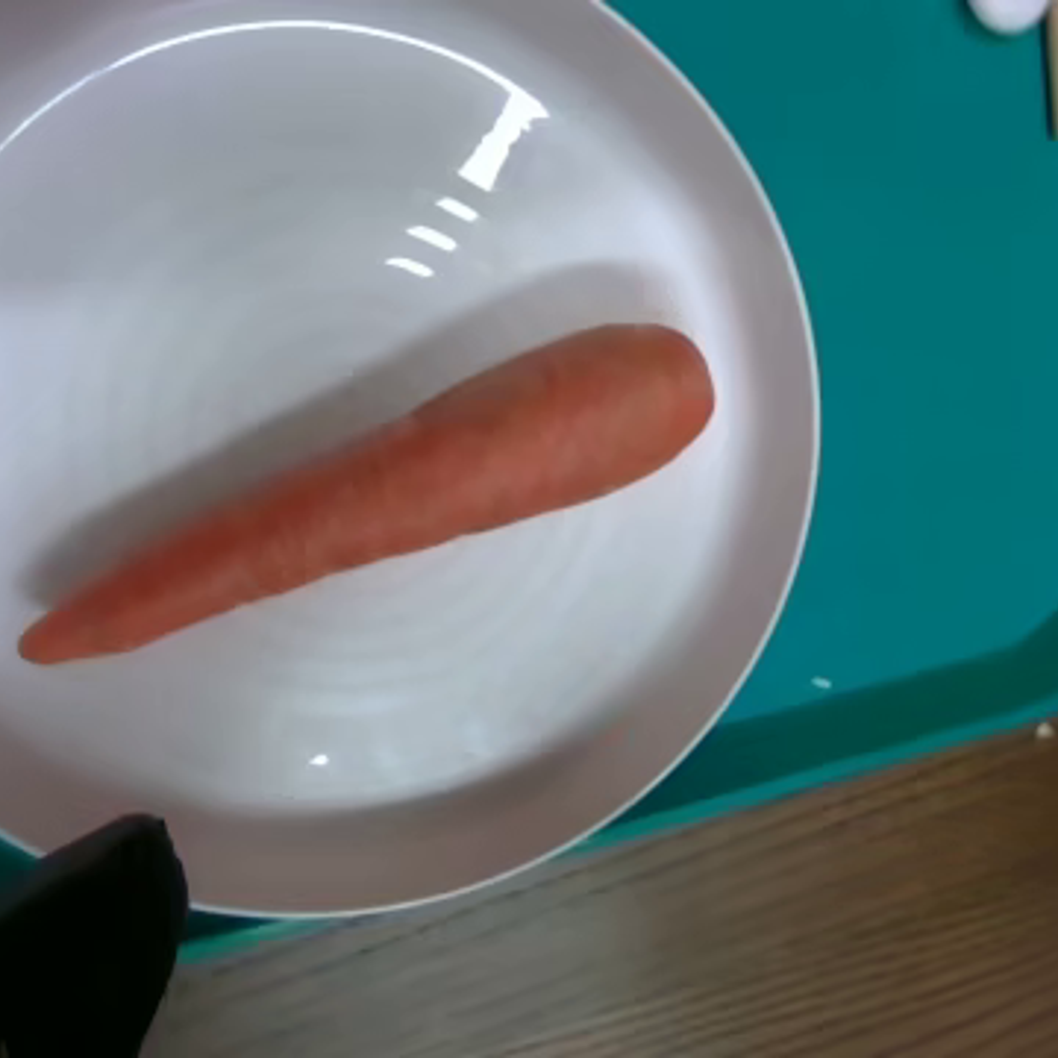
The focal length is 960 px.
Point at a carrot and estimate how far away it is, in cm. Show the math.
Pixel: (571, 421)
Endpoints: (23, 640), (705, 367)
Span in pixels = √((705 − 23)² + (640 − 367)²) = 735 px
True span ≈ 13.6 cm
Depth = focal length × true span ÷ span in pixels = 960 × 13.6 ÷ 735 = 17.8 cm
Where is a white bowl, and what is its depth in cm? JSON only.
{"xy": [160, 230], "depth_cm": 17.4}
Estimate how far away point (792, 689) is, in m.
0.23
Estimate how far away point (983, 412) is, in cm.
23.3
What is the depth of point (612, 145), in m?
0.19
